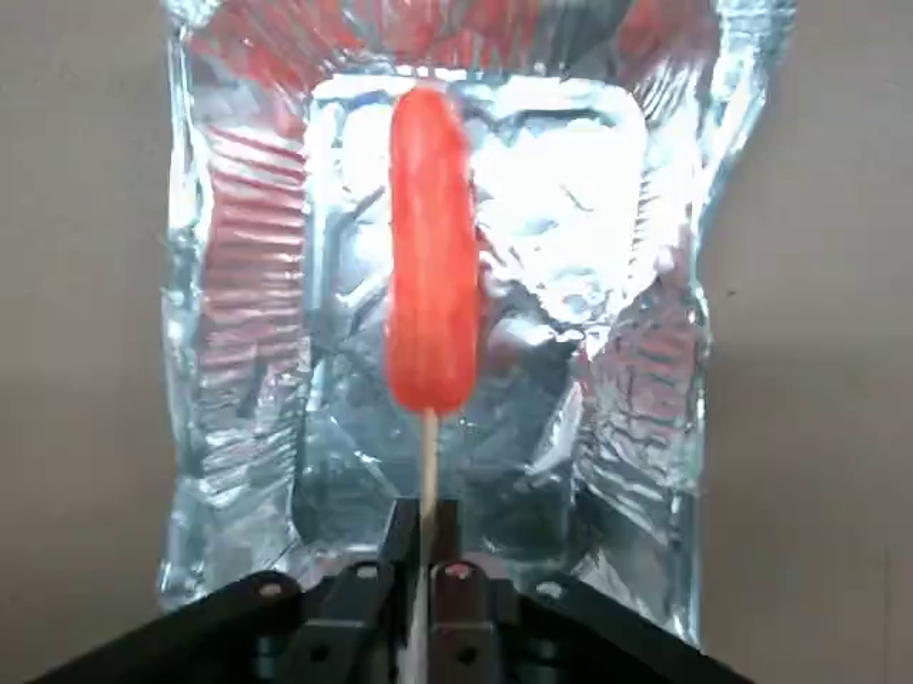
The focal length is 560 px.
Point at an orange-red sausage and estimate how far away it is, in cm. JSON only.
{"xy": [431, 250], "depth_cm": 15.6}
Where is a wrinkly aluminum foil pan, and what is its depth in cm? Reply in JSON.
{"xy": [244, 358], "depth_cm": 16.4}
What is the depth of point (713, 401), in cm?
19.5
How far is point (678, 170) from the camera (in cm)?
14.5
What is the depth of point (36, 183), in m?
0.189
